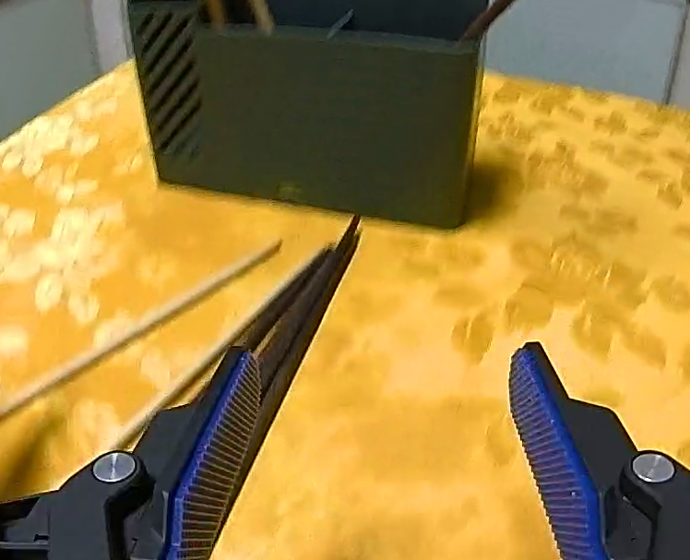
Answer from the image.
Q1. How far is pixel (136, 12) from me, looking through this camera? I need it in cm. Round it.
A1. 29 cm

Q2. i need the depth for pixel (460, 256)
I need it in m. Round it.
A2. 0.31 m

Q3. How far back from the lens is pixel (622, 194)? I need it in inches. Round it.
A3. 14 in

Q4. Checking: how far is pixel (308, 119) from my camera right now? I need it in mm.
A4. 303 mm

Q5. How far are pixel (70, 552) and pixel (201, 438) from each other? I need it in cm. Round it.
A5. 3 cm

